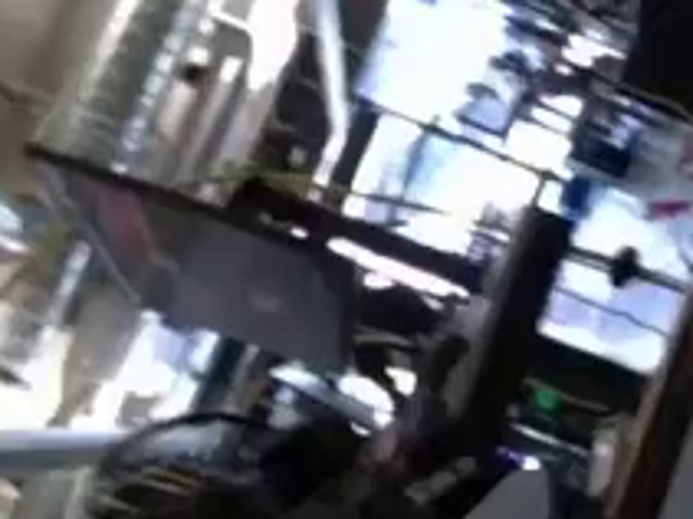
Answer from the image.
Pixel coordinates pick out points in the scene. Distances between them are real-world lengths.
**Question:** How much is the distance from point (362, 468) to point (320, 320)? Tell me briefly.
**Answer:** The Euclidean distance from point (362, 468) to point (320, 320) measures 0.74 meters.

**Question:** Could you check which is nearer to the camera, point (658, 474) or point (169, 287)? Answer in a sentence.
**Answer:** Between point (169, 287) and point (658, 474), the nearer to the camera turns out to be point (658, 474).

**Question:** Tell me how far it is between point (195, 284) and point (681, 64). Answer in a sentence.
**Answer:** Point (681, 64) lies at a distance from point (195, 284) of about 4.20 meters.

